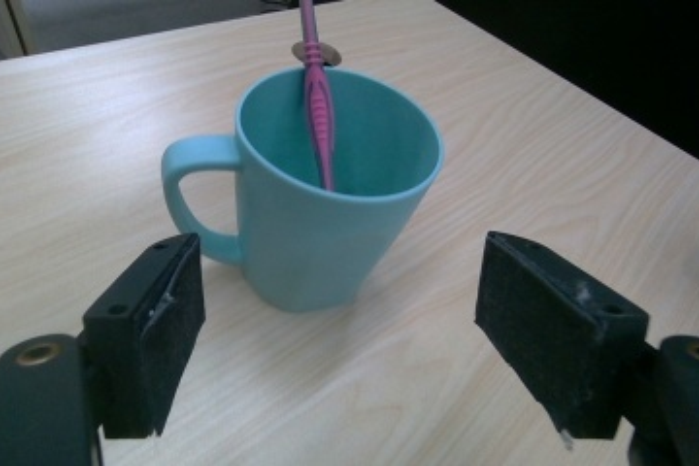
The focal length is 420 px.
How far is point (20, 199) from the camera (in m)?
0.24
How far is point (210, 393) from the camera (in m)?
0.20
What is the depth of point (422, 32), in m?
0.48
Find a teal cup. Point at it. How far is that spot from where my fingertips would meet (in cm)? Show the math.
Where the fingertips would meet: at (335, 261), depth ≈ 11.4 cm
Teal cup: at (315, 237), depth ≈ 16.8 cm
Forward = object depth − fingertip depth = 16.8 − 11.4 = 5.4 cm
Right of the fingertips ≈ -0.3 cm
Down from the fingertips ≈ -0.6 cm
Distance = √(forward² + right² + down²) = √(5.4² + (-0.3)² + (-0.6)²) = 5.4 cm
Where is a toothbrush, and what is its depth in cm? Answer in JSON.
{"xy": [317, 88], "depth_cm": 19.3}
